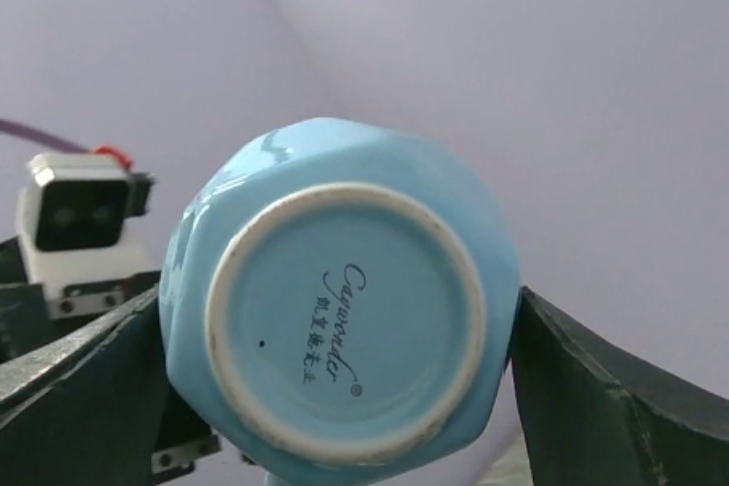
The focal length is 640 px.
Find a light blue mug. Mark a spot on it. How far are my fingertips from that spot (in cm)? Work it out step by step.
Where the fingertips would meet: at (340, 307), depth: about 14.9 cm
Light blue mug: at (341, 279), depth: about 10.6 cm
Forward = object depth - fingertip depth = 10.6 - 14.9 = -4.3 cm
Right of the fingertips: about 0.2 cm
Down from the fingertips: about -1.0 cm
Total distance = sqrt(forward^2 + right^2 + down^2) = sqrt((-4.3)^2 + 0.2^2 + (-1.0)^2) = 4.4 cm
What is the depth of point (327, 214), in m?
0.10
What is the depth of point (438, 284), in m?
0.11
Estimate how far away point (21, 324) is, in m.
0.26
